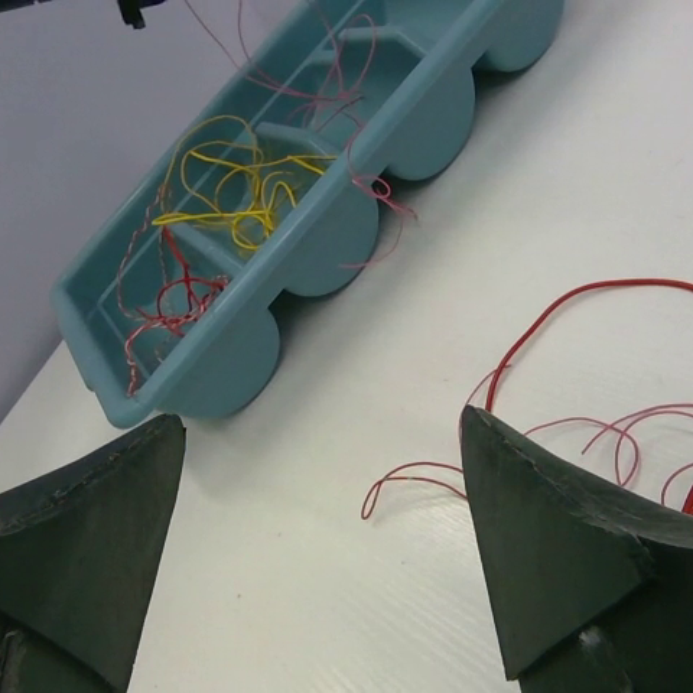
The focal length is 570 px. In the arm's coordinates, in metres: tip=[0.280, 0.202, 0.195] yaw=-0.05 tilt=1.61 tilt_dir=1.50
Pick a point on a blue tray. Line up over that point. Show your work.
Blue tray: pixel (416, 107)
Where the gripper would land: (538, 609)
Gap right in the image ≈ 0.021 m (measured in the arm's xy plane; from this camera angle, the point appears left of the landing spot)
Gap up in the image ≈ 0.293 m
Image right, in the arm's axes = (cos(yaw), sin(yaw)) = (cos(-0.05), sin(-0.05)) = (0.999, -0.050)
Image up, in the arm's axes = (-sin(yaw), cos(yaw)) = (0.050, 0.999)
Move = gap right × image right + gap up × image up = 0.021 × (0.999, -0.050) + 0.293 × (0.050, 0.999) = (0.036, 0.292) m
Goal = tip + move = (0.280, 0.202) + (0.036, 0.292) = (0.316, 0.494) m
Distance to move = √(0.036² + 0.292²) = 0.294 m
Lined up already (within 0.02 m)? 0.294 ≥ 0.02, so no
